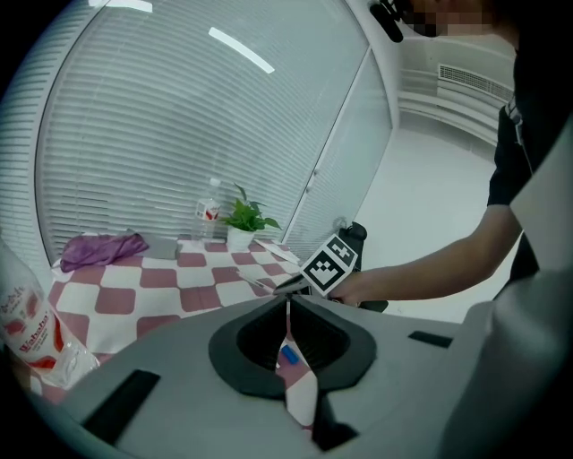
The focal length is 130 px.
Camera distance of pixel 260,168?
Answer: 0.531 m.
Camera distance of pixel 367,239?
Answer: 1.486 m.
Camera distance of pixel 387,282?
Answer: 0.197 m.
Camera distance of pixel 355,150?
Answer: 0.931 m.
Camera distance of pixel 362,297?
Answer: 0.217 m.
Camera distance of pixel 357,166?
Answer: 1.060 m.
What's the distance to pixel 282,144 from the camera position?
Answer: 0.535 m.
